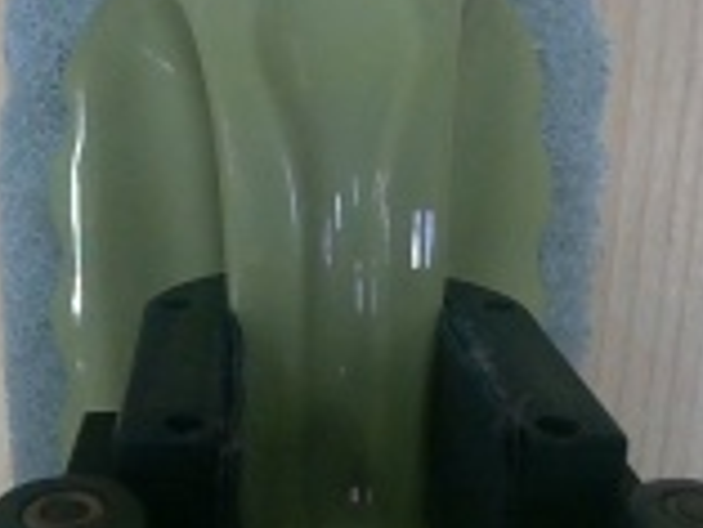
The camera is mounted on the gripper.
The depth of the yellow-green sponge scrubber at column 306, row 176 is 9.8 cm.
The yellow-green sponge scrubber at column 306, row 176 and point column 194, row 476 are 3.6 cm apart.
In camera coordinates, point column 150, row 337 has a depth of 9.1 cm.
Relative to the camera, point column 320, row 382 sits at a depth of 9.7 cm.
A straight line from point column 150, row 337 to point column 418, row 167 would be 3.2 cm long.
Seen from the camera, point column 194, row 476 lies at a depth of 7.4 cm.
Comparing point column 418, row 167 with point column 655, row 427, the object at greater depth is point column 655, row 427.
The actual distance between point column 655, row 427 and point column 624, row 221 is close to 4.3 cm.
